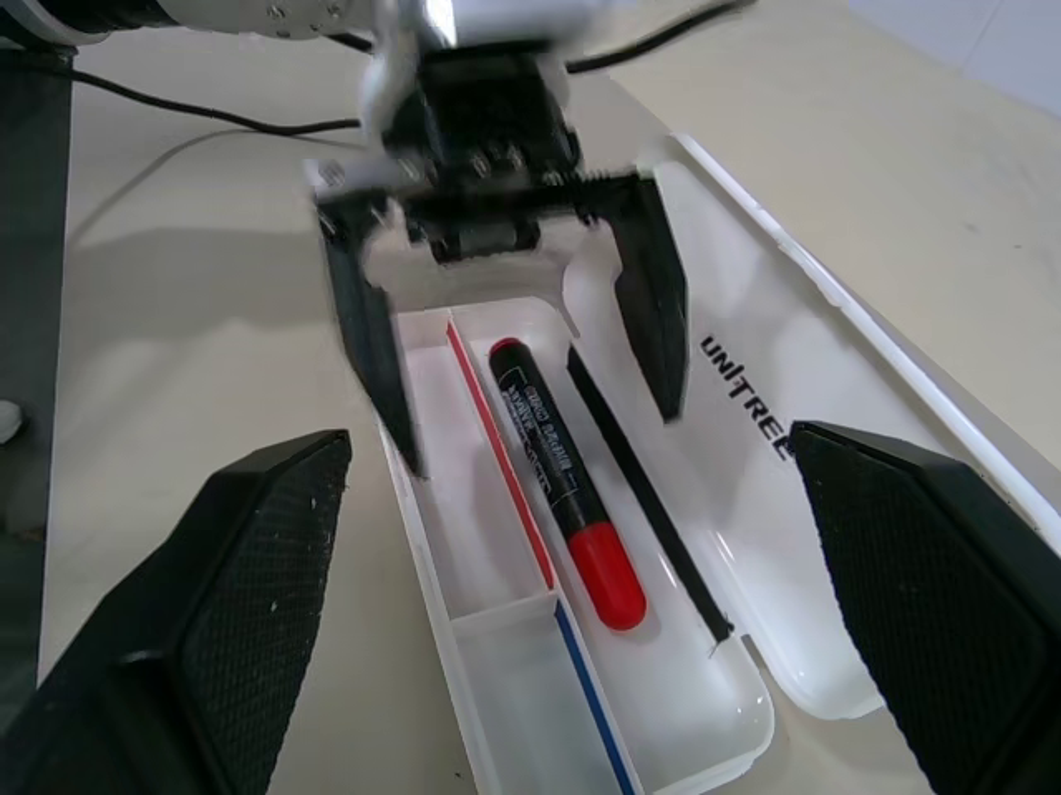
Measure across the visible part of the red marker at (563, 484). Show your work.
Actual size ~ 1.6 cm
Edge pixels: (546, 493), (587, 474)
Size in pixels = sqrt((587 - 546)**2 + (493 - 474)**2) = 45 px
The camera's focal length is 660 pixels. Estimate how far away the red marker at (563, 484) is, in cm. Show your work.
Depth = focal length * actual size / size in pixels = 660 * 1.6 / 45 = 23.5 cm
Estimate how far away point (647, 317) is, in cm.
19.5
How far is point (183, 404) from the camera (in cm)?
26.1
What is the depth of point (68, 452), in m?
0.242
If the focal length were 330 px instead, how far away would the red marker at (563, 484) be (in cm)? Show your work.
Depth = focal length * actual size / size in pixels = 330 * 1.6 / 45 = 11.7 cm
